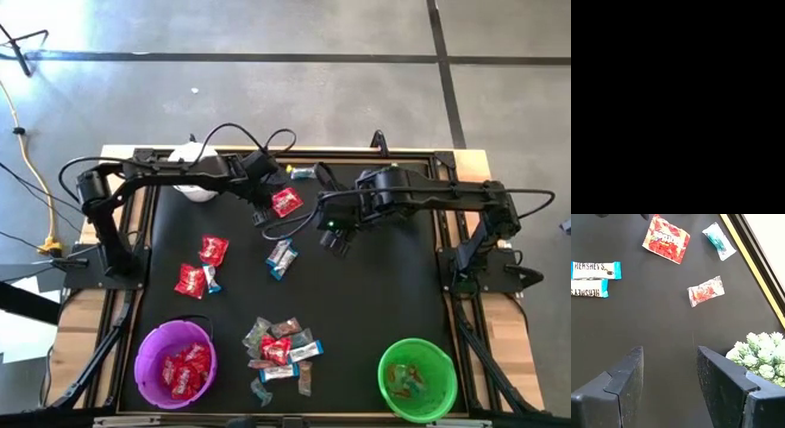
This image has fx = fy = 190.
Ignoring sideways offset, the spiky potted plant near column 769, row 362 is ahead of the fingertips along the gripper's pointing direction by 15.7 centimetres.
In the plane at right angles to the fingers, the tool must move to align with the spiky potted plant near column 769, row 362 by 16.6 centimetres to the right and 10.8 centimetres down.
